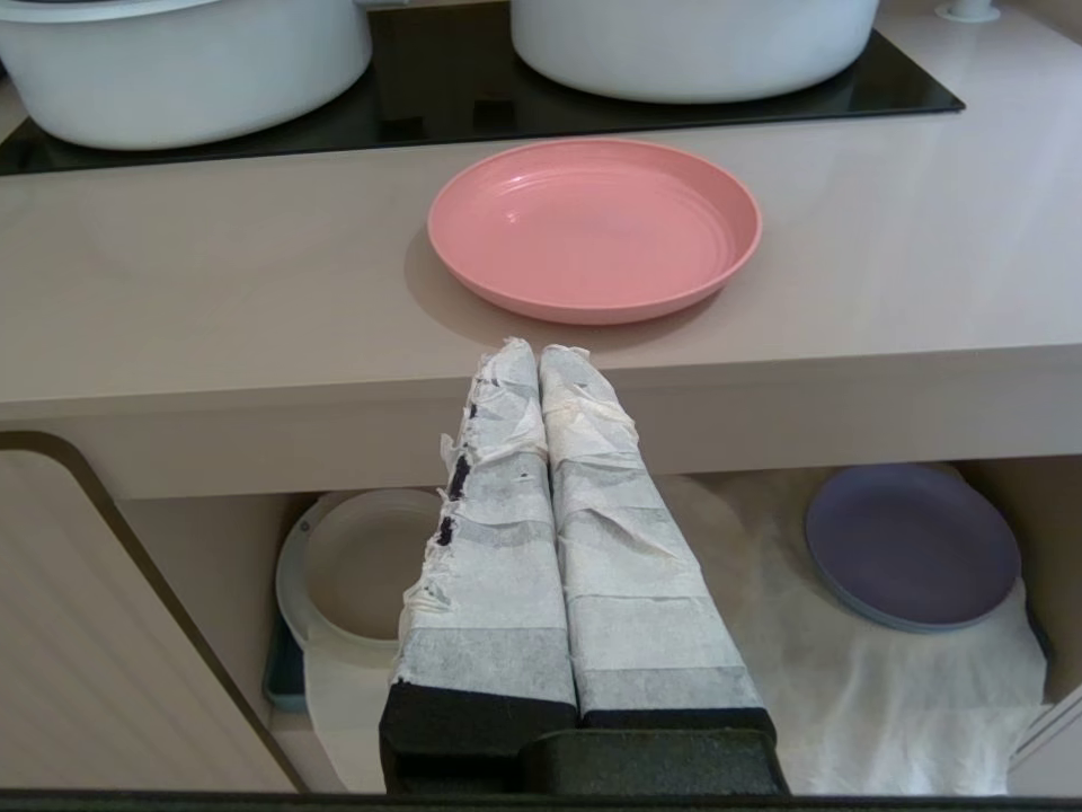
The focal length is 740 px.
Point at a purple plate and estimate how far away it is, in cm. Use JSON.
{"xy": [911, 546], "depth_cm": 75.9}
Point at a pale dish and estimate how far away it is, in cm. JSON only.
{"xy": [356, 565], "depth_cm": 80.6}
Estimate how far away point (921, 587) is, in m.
0.725
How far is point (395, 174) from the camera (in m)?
0.555
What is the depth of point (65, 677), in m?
0.630
